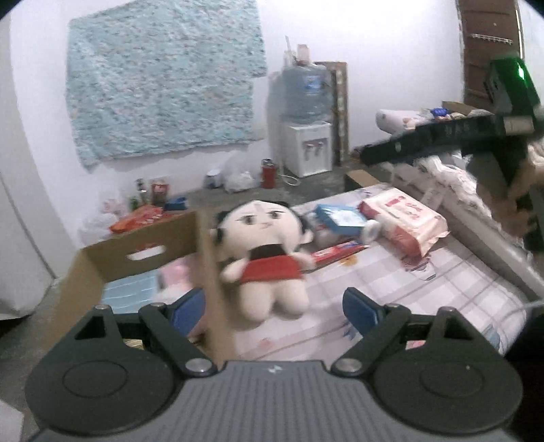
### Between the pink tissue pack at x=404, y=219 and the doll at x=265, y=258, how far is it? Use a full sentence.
The doll at x=265, y=258 and the pink tissue pack at x=404, y=219 are 29.0 cm apart.

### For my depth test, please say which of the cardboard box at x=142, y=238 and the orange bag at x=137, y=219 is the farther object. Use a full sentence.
Of the two, the cardboard box at x=142, y=238 and the orange bag at x=137, y=219, the farther is the orange bag.

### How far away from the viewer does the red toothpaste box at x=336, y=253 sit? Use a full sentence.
In camera coordinates, the red toothpaste box at x=336, y=253 has a depth of 43.9 cm.

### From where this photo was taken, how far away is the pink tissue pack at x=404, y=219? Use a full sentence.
Along the camera's viewing axis, the pink tissue pack at x=404, y=219 is 45.0 cm out.

